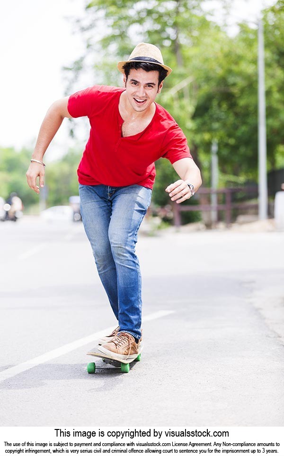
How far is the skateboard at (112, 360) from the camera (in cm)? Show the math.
Edge pixels: (87, 354), (141, 354)
True span ≈ 32.3 cm
Apparent span = 141 - 87 = 54 px
Focal length ≈ 710 px
Distance from the camera = focal length · true span / apparent span = 710 · 32.3 / 54 = 424.7 cm
